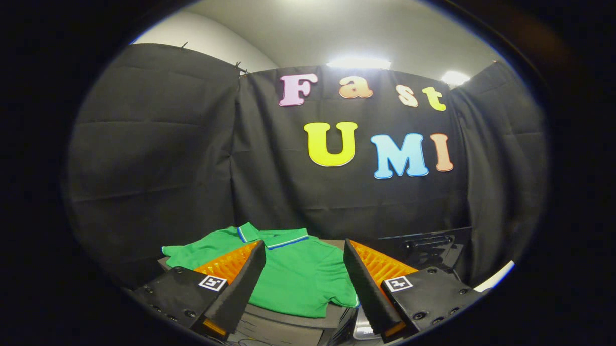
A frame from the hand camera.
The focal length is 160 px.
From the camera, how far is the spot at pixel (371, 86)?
About 90.0 cm.

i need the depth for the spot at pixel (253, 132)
It's 88.5 cm away.

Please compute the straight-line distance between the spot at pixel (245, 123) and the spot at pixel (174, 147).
Looks like 46.8 cm.

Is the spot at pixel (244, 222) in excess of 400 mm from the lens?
yes

